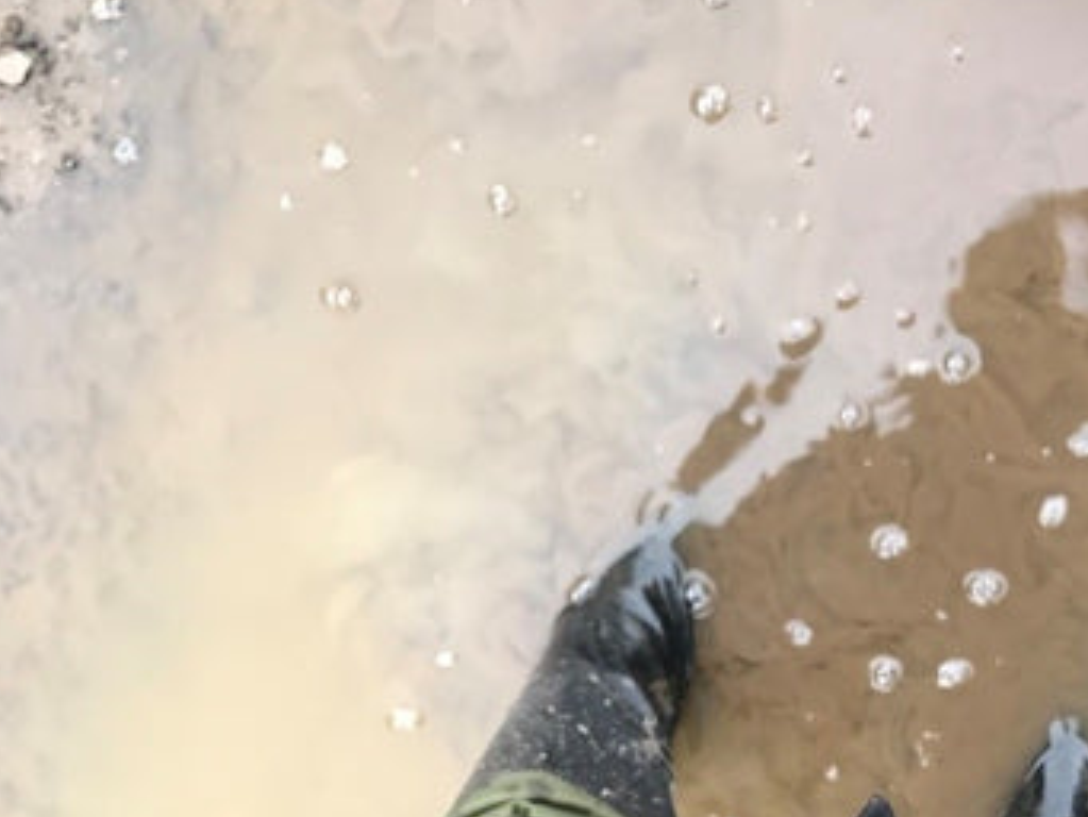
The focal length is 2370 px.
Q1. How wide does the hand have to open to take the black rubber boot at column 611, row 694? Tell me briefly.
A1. That'd be about 0.10 m.

